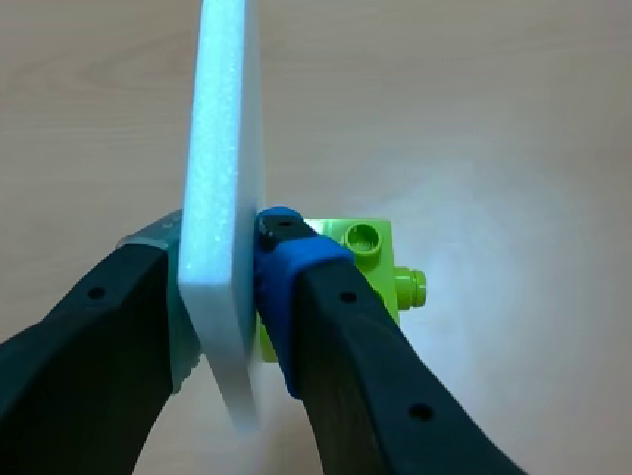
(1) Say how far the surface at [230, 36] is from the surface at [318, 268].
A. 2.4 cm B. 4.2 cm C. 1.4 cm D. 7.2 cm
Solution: B. 4.2 cm
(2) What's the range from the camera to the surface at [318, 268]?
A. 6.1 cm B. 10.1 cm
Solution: B. 10.1 cm
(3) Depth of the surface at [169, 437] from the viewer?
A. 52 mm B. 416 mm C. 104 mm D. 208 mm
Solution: D. 208 mm
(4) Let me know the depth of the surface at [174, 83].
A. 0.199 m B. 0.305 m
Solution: B. 0.305 m
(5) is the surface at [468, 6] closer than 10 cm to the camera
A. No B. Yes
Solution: A. No
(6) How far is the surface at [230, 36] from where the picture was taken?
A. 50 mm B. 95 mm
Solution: B. 95 mm
